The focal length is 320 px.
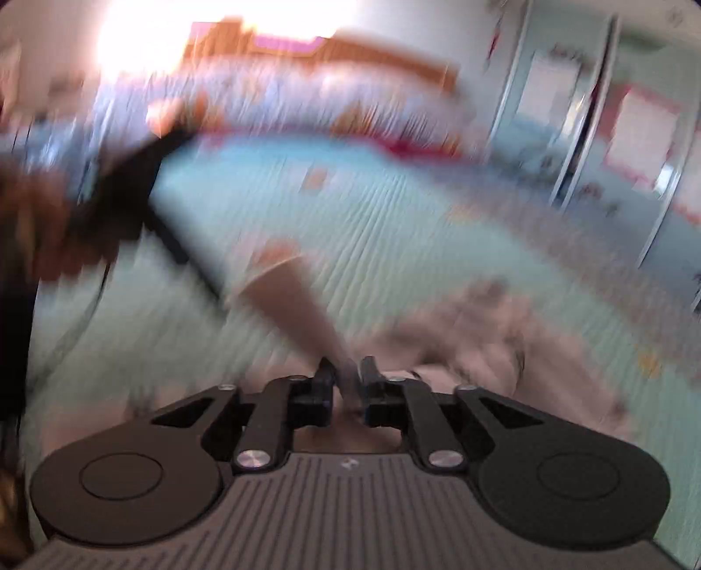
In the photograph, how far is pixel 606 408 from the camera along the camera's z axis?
0.922 ft

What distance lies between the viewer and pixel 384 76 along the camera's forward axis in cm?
105.9

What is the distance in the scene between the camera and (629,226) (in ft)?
4.800

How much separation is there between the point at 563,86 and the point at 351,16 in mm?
1495

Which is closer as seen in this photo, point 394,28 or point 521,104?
point 394,28

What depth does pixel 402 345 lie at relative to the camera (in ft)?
0.997

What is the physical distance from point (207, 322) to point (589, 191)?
89.45 inches

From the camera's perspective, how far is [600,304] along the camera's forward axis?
51.9cm

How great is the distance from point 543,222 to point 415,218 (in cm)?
54.2

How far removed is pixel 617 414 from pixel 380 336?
1.013 feet

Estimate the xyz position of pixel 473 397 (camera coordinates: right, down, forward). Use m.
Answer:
(0.033, 0.028, 0.080)

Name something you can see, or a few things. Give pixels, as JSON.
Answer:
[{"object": "cloth", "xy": [302, 302]}]

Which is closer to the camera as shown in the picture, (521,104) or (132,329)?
(132,329)

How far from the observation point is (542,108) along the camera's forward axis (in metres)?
1.763

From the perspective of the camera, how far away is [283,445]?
6.1cm

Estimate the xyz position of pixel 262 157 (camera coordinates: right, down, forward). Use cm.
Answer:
(-22.8, -34.7, 79.0)

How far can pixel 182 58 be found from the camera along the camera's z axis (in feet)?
2.968

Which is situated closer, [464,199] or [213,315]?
[213,315]
